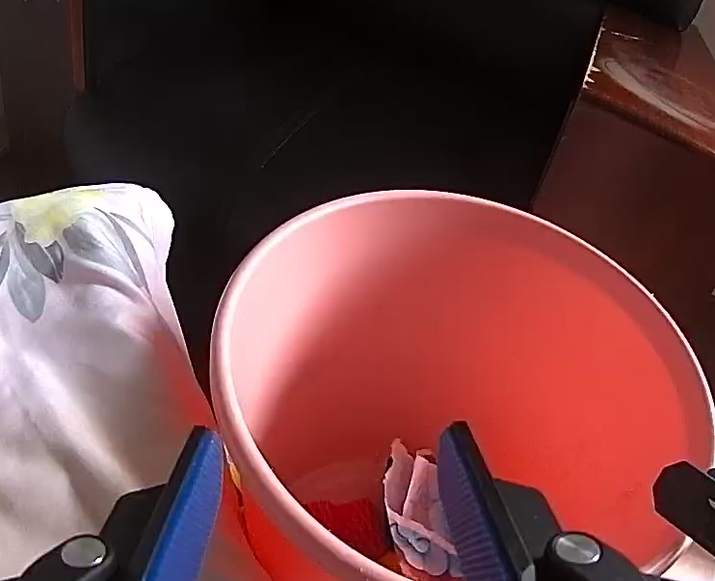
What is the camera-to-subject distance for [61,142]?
70.6cm

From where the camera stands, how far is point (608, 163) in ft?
1.411

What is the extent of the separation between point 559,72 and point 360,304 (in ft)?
2.102

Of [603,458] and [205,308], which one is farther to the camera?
[205,308]

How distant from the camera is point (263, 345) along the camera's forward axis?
27.3 cm

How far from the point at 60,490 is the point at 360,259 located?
7.48 inches

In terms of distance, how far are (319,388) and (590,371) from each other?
0.165m

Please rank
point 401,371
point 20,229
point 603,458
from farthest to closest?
point 401,371 > point 603,458 > point 20,229

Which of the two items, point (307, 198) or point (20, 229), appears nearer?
point (20, 229)

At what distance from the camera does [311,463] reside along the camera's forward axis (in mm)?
401

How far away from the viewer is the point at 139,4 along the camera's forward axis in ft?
2.187

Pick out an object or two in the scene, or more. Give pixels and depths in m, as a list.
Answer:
- floral cloth (30, 408): 0.209 m
- black armchair (395, 21): 0.869 m
- pink bucket (531, 311): 0.333 m
- crumpled red-and-blue wrapper (416, 514): 0.301 m

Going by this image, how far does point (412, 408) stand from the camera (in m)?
0.402

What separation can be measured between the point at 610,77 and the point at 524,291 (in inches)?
9.90

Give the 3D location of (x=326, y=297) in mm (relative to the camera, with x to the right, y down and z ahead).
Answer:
(-17, 4, 316)

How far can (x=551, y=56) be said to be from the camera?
0.798m

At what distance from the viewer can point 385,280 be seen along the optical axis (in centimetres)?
33.5

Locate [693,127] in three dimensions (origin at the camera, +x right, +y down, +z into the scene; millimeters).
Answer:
(275, -132, 417)
